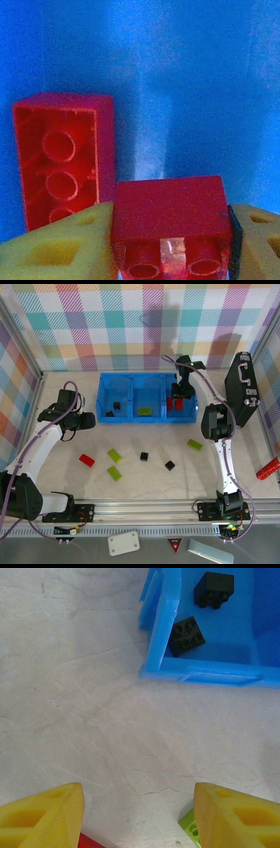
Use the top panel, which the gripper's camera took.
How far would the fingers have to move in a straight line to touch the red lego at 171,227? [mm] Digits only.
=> 13
